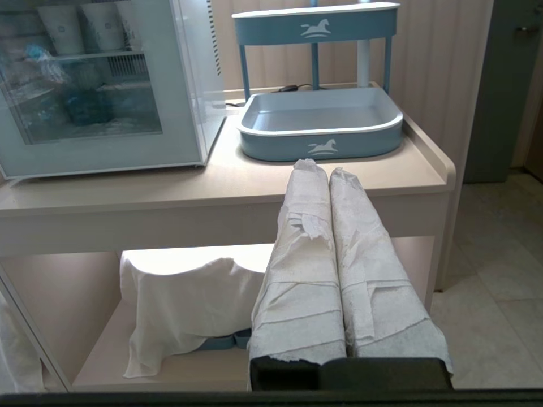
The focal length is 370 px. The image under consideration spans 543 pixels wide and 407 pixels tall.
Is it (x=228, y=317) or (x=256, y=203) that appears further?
(x=228, y=317)

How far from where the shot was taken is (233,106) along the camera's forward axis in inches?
42.53

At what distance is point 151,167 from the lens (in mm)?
713

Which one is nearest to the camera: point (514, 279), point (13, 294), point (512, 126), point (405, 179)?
point (405, 179)

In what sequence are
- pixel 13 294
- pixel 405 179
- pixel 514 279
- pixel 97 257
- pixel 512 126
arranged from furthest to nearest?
pixel 512 126
pixel 514 279
pixel 97 257
pixel 13 294
pixel 405 179

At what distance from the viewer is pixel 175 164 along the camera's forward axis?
2.311 ft

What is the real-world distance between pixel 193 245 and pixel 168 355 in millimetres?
416

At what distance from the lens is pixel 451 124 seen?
48.00 inches

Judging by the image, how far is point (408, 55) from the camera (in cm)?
110.7

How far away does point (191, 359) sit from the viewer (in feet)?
3.032

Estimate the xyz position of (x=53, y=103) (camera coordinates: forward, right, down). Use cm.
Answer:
(66.2, -37.7, -17.3)

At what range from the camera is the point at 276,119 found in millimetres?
951

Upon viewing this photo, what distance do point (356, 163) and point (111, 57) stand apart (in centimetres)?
45.5

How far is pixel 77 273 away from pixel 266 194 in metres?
0.611

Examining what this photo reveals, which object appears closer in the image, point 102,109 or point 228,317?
point 102,109

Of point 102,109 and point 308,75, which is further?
point 308,75

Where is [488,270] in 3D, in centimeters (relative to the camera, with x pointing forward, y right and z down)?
(160.4, 98.6, 30.4)

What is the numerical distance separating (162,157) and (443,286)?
133.2 cm

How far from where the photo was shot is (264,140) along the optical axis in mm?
705

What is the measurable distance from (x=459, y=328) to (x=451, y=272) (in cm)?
31.5

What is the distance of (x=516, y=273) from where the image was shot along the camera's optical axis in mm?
1567

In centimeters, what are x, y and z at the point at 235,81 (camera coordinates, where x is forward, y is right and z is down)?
(121.0, -11.6, -39.8)

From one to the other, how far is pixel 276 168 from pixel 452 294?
119.2 centimetres
